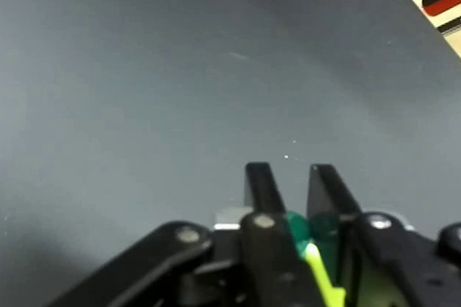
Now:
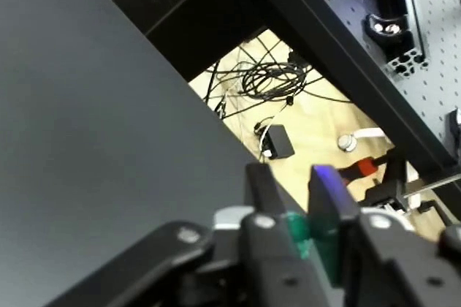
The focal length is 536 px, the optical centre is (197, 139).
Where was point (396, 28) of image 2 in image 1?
out of view
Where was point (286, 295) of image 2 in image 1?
on the gripper
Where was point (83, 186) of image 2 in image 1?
out of view
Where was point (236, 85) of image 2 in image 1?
out of view
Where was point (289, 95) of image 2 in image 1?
out of view
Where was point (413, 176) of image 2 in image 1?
out of view
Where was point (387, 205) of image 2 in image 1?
out of view
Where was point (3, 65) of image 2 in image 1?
out of view
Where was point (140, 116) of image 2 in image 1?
out of view
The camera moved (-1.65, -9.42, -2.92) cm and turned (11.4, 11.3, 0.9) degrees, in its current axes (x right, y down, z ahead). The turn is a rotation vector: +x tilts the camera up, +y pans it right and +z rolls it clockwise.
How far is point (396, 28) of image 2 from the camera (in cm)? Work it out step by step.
Match in image 1: out of view, so can't triangulate
Depth by eye ≈ 51.5 cm
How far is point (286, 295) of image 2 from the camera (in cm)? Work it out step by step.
Match in image 1: it moves with the camera, so can't triangulate
Depth by eye ≈ 9.3 cm
